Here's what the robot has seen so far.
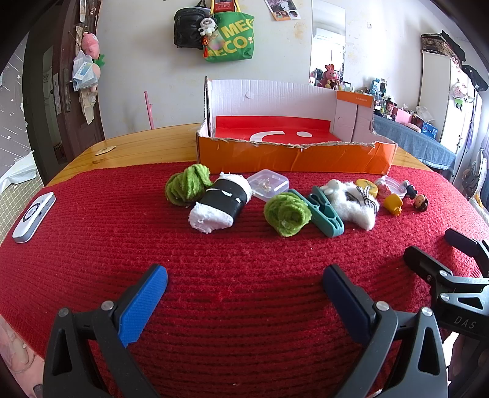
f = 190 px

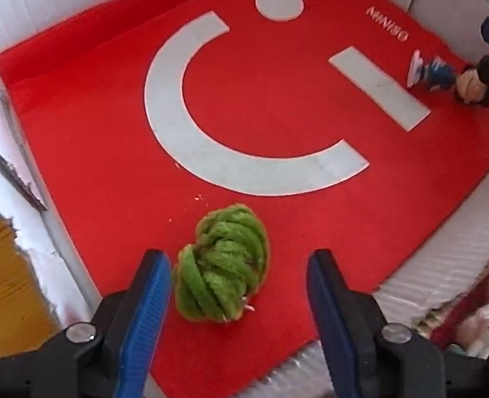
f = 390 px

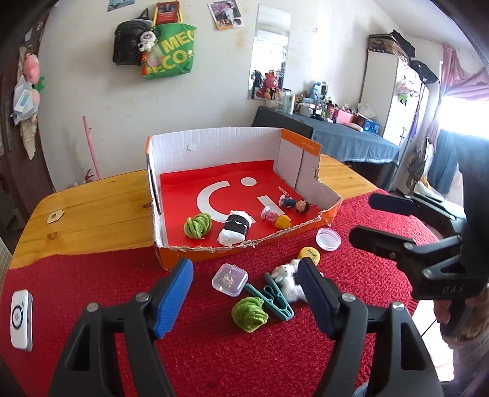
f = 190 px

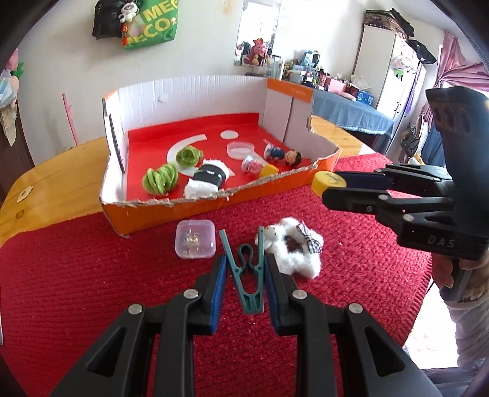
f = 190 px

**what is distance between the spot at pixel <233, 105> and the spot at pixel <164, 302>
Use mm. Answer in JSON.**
{"estimate_mm": 336}

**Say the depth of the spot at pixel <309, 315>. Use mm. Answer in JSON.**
{"estimate_mm": 64}

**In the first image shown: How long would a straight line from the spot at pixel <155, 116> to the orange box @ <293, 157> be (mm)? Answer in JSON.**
{"estimate_mm": 1467}

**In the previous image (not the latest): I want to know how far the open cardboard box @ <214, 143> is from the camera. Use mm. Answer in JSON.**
{"estimate_mm": 354}

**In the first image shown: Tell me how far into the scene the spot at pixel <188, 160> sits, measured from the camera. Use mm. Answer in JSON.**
{"estimate_mm": 253}

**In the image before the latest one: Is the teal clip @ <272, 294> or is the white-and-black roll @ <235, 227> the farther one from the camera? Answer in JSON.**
{"estimate": "white-and-black roll"}

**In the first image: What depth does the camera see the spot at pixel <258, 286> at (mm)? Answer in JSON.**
{"estimate_mm": 107}

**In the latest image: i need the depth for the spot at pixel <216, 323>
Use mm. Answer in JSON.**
{"estimate_mm": 72}

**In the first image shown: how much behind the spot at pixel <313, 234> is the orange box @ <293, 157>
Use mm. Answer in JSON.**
{"estimate_mm": 53}

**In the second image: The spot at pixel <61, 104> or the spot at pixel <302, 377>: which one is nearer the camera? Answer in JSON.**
{"estimate": "spot at pixel <302, 377>"}

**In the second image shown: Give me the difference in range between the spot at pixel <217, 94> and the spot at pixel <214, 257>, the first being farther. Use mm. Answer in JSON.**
{"estimate_mm": 70}

